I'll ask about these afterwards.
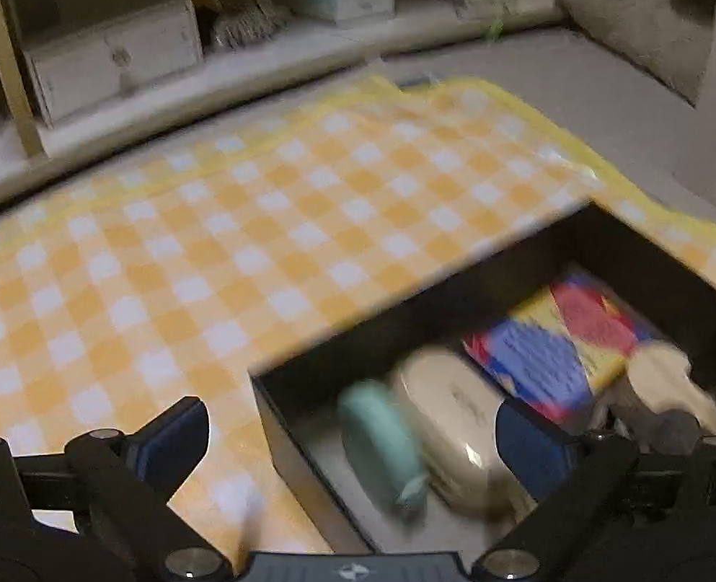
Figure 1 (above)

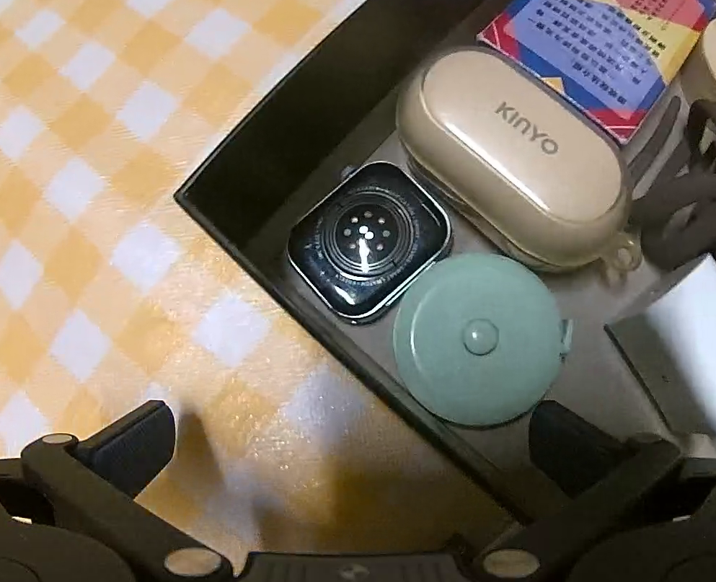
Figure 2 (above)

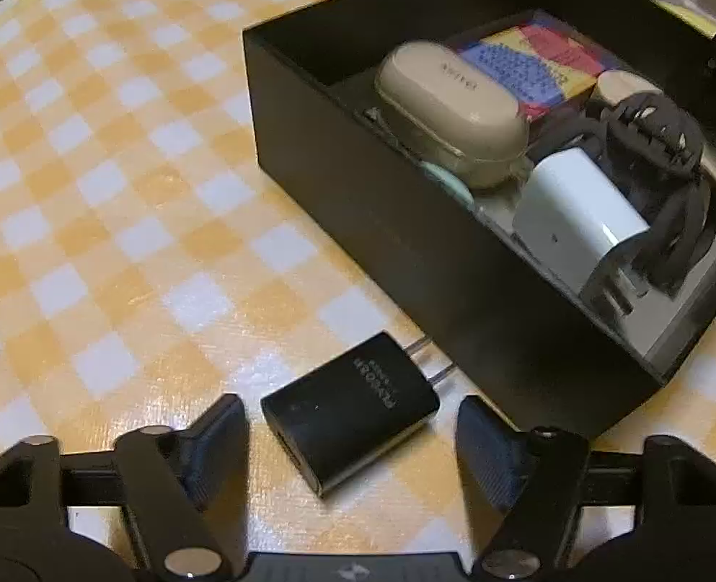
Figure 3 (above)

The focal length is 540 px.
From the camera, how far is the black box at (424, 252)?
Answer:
16cm
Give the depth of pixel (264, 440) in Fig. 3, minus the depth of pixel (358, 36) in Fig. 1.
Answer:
-40cm
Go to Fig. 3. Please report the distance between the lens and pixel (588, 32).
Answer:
26cm
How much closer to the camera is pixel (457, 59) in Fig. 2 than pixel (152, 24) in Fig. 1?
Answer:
30cm
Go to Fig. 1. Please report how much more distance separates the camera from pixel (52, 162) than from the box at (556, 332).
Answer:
13cm
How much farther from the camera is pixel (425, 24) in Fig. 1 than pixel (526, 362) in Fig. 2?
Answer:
45cm
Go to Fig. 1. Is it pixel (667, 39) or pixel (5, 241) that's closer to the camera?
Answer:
Pixel (5, 241)
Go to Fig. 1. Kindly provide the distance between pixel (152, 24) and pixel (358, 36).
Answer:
23cm
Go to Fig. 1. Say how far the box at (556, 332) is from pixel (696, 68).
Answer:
48cm
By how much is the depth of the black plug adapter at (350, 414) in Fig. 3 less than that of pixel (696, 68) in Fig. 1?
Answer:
36cm
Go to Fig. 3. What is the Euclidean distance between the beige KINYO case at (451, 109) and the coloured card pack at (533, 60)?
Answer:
9cm
